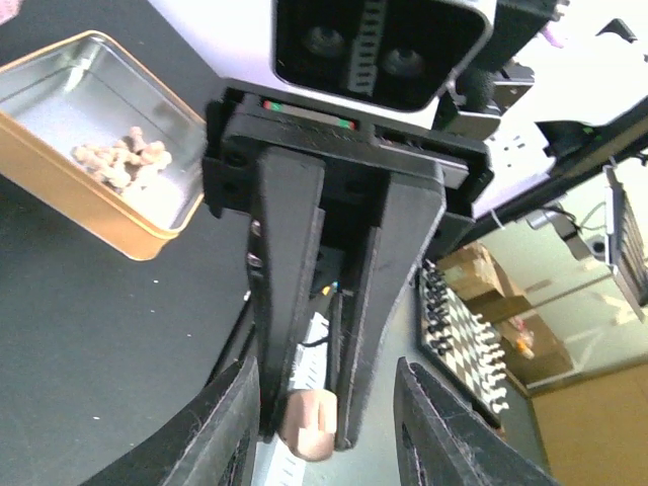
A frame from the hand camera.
Input: Say how far the gold tin at (81, 203) is from the spot at (499, 385).
Output: Roughly 91.8 centimetres
Input: What's the distance from my viewpoint to the gold tin at (81, 203)?
Output: Roughly 33.1 centimetres
Input: Which one is less deep in the scene, the spot at (304, 303) or the spot at (481, 410)?
Output: The spot at (304, 303)
Input: Distance to the spot at (499, 385) exceeds distance to the spot at (340, 22) by how much?
Output: Roughly 82.6 centimetres
